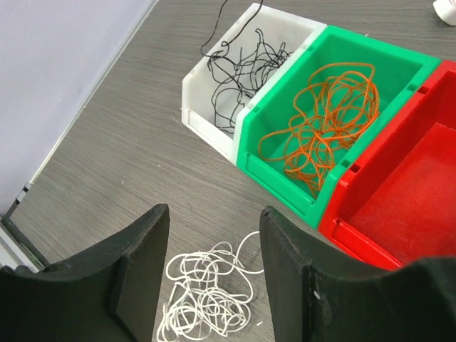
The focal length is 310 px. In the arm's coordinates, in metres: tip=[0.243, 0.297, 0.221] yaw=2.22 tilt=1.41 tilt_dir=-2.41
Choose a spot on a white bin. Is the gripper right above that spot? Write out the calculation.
White bin: at (286, 28)
Going straight down, the gripper lands at: (304, 283)
Error right in the picture ≈ 0.035 m (measured in the arm's xy plane; from this camera angle, the point appears left of the landing spot)
Error up in the picture ≈ 0.283 m
Picture right, in the arm's axes = (cos(yaw), sin(yaw)) = (cos(2.22), sin(2.22)) = (-0.605, 0.797)
Picture up, in the arm's axes = (-sin(yaw), cos(yaw)) = (-0.797, -0.605)
Move = error right × picture right + error up × picture up = 0.035 × (-0.605, 0.797) + 0.283 × (-0.797, -0.605) = (-0.247, -0.143) m
New position = tip + move = (0.243, 0.297) + (-0.247, -0.143) = (-0.004, 0.154) m
Length of the move = √((-0.247)² + (-0.143)²) = 0.285 m
Lined up (within 0.02 m)? 0.285 ≥ 0.02, so no
